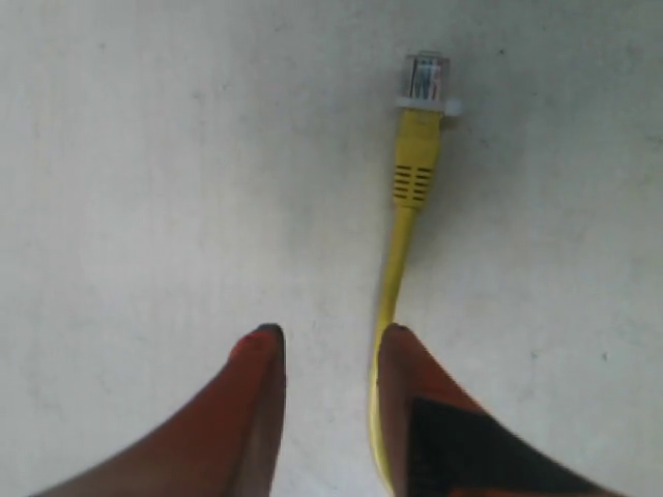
**Question:** Depth estimate for the point at [121, 171], please. In mm, please. A rough figure will do.
**Answer:** approximately 161 mm

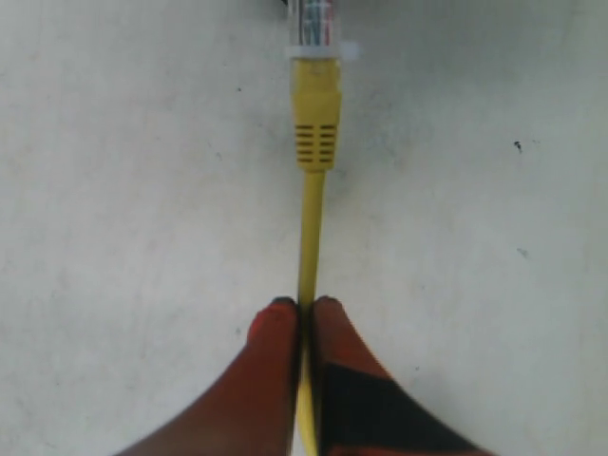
**Question:** Depth estimate for the point at [373, 179], please. In mm, please. A rough figure will do.
**Answer:** approximately 168 mm

